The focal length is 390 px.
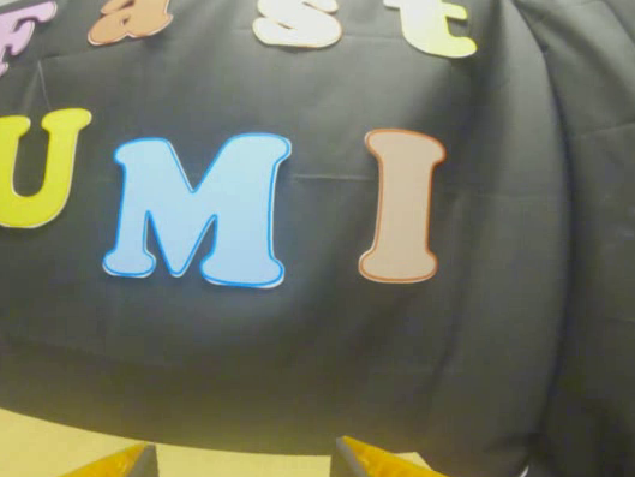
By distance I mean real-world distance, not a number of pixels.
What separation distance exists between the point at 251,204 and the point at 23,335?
0.592 metres

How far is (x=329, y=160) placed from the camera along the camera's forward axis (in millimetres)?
693

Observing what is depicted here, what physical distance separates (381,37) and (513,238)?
55.5 centimetres

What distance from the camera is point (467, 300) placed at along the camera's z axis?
2.175ft

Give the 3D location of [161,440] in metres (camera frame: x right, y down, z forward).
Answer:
(-0.290, 0.444, 0.611)

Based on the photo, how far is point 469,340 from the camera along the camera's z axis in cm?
64.8

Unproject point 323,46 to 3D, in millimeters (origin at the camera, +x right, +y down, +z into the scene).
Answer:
(35, -480, 760)

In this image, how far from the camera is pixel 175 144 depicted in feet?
2.307

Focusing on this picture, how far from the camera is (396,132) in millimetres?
699

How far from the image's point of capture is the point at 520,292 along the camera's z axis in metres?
0.652

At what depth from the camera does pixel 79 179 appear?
695 millimetres

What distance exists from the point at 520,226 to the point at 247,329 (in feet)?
1.821

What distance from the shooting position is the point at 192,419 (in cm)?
62.1

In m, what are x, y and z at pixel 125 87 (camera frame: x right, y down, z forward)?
(-0.403, -0.400, 0.728)

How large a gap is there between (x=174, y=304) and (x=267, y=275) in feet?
0.596

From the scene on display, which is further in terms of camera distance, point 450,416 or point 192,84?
point 192,84

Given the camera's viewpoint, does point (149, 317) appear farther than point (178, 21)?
No

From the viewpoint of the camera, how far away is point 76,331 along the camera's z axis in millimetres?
645

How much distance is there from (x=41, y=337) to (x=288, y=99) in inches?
29.96

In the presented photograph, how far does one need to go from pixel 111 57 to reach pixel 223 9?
0.300 meters
